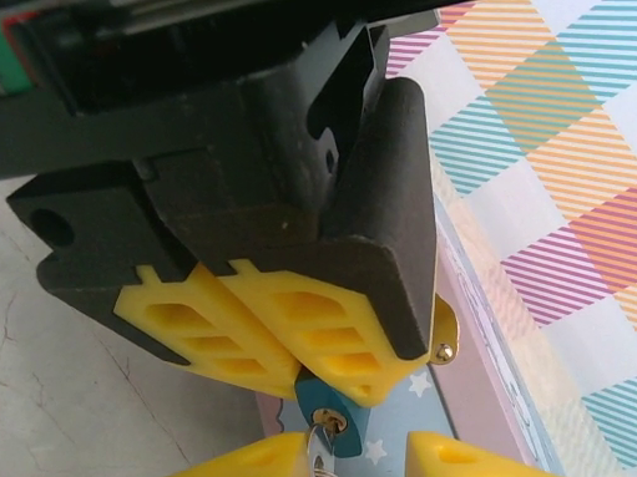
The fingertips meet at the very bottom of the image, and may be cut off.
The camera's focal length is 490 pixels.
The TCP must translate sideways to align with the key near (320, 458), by 8 millimeters to the left.
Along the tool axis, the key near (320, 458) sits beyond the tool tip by 8 millimeters.
